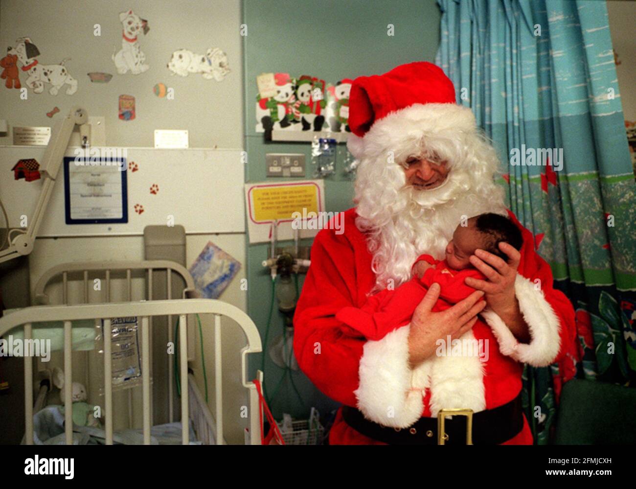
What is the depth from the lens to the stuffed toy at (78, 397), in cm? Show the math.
Edge pixels: (58, 367), (91, 426)
Real size parallel to the image plane ≈ 19.9 cm
Size in pixels = √((91 - 58)² + (426 - 367)²) = 68 px
Focal length ≈ 440 px
Depth = focal length · real size / size in pixels = 440 · 19.9 / 68 = 128.8 cm
